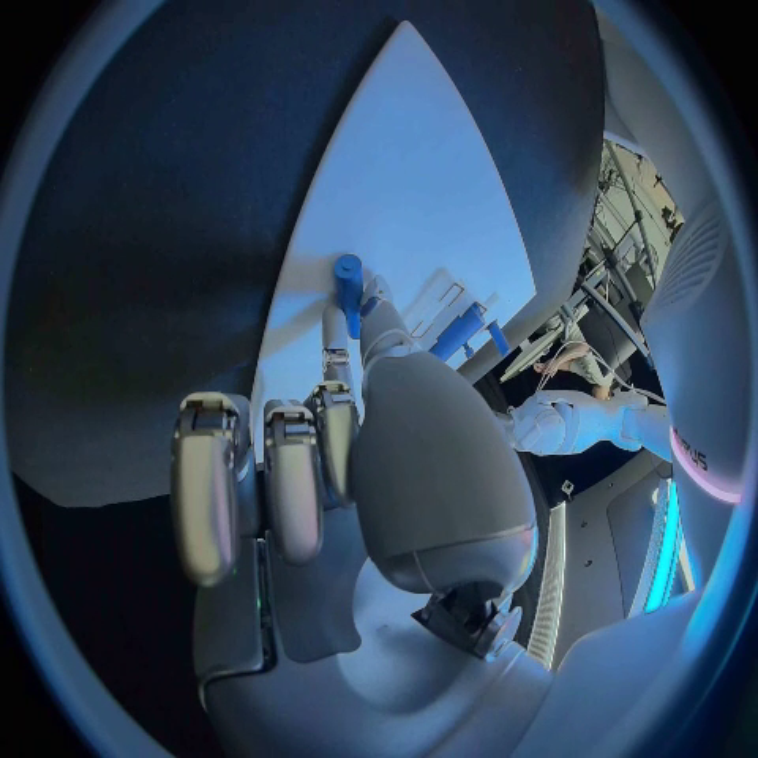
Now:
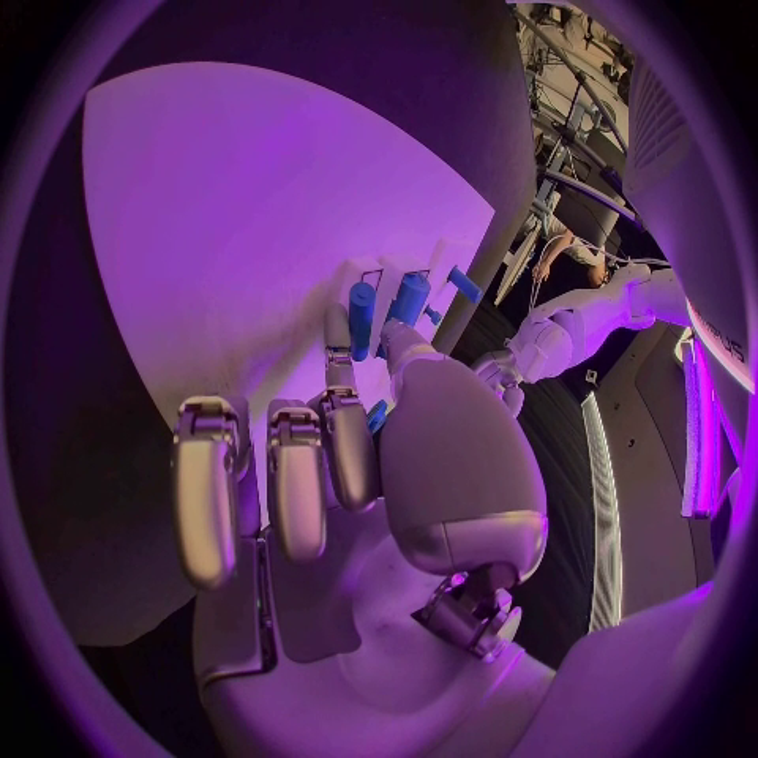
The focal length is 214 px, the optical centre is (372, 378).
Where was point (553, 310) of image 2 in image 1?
[556, 399]
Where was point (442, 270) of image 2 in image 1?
[489, 317]
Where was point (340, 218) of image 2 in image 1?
[457, 236]
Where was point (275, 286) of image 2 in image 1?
[406, 250]
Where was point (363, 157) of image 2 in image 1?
[486, 207]
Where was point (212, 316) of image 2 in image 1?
[366, 236]
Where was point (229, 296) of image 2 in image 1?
[384, 232]
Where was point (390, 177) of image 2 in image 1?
[492, 229]
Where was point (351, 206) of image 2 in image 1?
[466, 232]
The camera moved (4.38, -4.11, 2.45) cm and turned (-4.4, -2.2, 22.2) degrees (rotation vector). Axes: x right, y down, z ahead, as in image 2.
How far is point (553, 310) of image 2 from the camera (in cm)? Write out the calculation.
In image 1: (556, 399)
Lens distortion: too large to triangulate
Estimated depth ≈ 31.3 cm
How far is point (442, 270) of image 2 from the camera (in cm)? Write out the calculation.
In image 1: (489, 317)
Lens distortion: too large to triangulate
Estimated depth ≈ 21.1 cm
